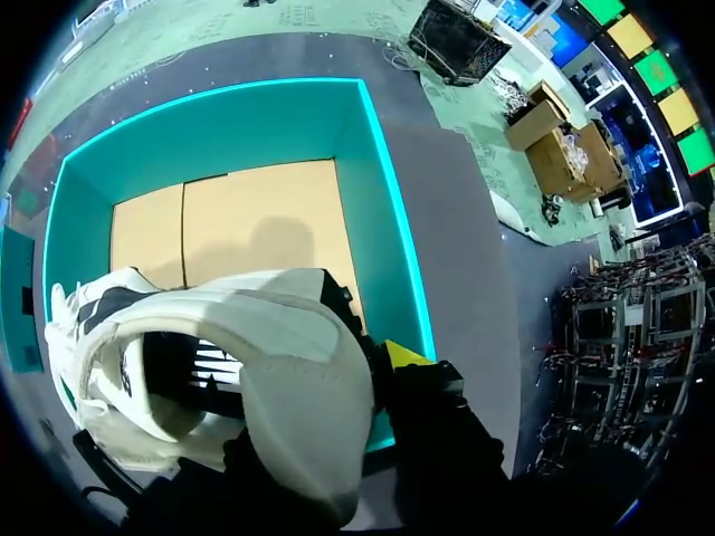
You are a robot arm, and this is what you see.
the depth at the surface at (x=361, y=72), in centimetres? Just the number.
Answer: 136.0
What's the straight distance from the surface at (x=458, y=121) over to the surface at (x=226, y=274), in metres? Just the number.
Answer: 1.879
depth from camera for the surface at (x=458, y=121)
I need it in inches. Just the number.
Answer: 59.1
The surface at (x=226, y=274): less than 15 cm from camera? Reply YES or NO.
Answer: NO
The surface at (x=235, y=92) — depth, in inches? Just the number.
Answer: 5.8
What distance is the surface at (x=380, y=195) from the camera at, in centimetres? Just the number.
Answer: 17.7
